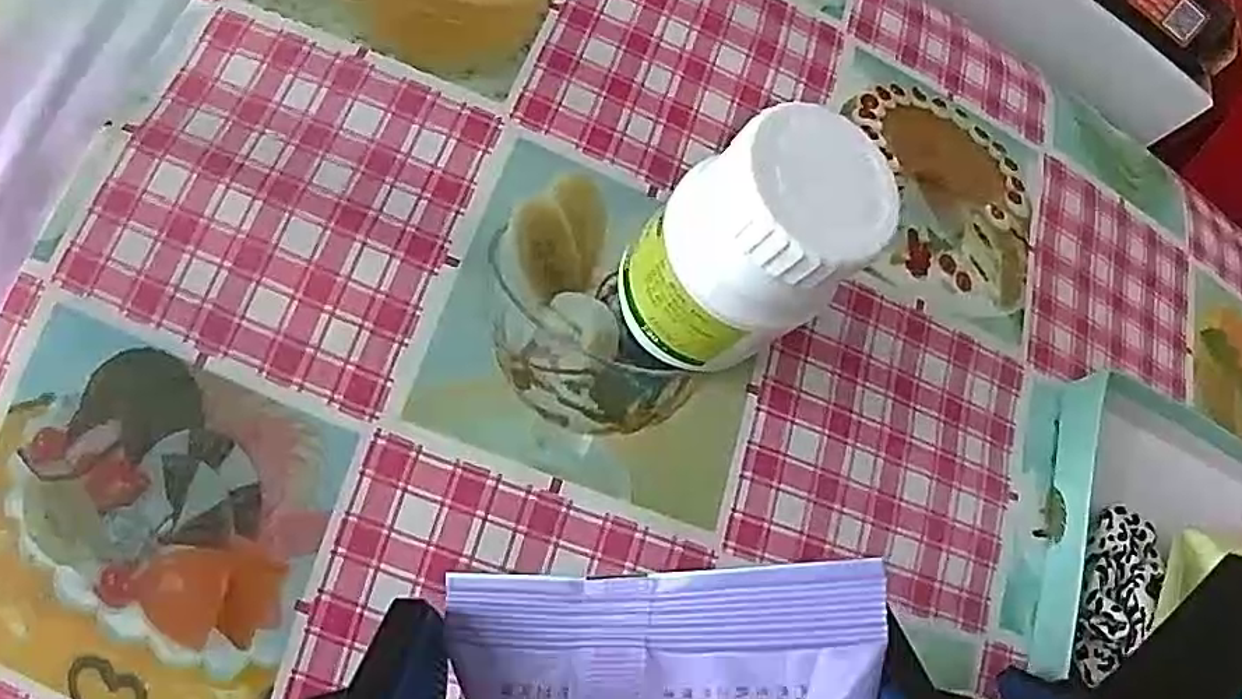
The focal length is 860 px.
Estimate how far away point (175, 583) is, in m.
0.23
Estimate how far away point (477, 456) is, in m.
0.28
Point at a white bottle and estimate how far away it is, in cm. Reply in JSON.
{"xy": [748, 250], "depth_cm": 22.5}
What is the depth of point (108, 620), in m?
0.22
